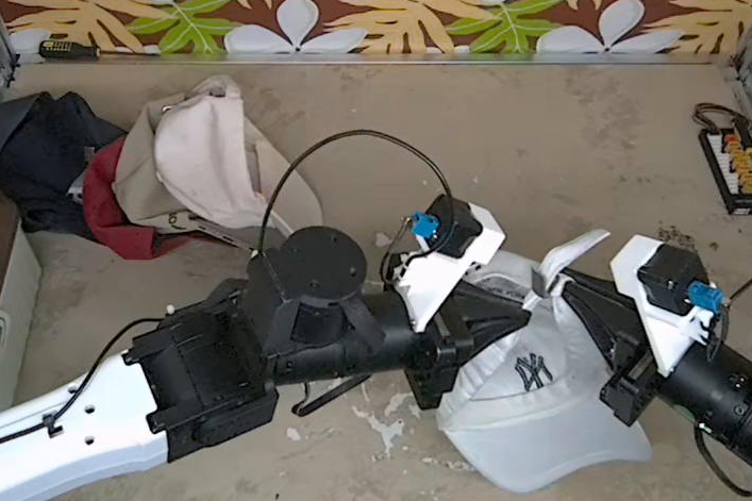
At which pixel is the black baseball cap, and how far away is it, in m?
(34, 145), 1.012 m
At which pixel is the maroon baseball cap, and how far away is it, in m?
(111, 223), 0.937 m
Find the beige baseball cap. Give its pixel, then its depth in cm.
(140, 193), 93.2 cm
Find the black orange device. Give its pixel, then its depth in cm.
(749, 187), 106.5 cm
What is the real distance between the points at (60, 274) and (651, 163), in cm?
82.0
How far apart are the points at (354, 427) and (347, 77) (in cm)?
54.0
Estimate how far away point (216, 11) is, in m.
1.21
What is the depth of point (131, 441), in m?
0.46
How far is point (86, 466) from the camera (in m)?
0.46
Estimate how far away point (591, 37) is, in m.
1.25
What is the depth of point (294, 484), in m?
0.84
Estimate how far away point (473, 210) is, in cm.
53.7
